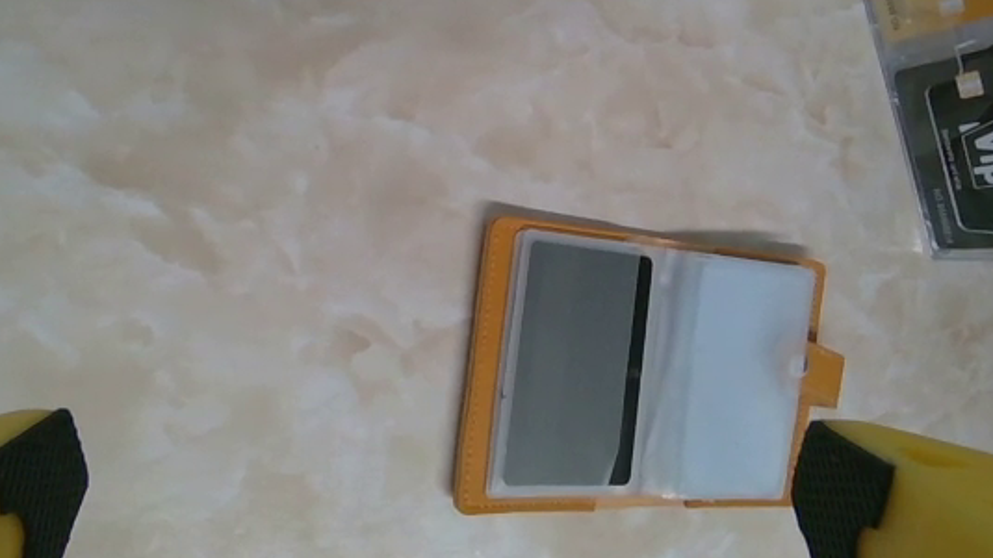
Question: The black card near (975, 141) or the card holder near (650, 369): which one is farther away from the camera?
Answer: The black card

